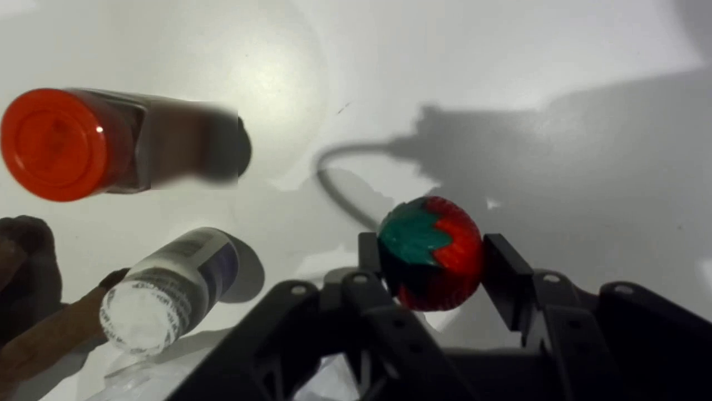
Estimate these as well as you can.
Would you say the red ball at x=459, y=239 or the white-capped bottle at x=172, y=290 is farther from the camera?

The white-capped bottle is further.

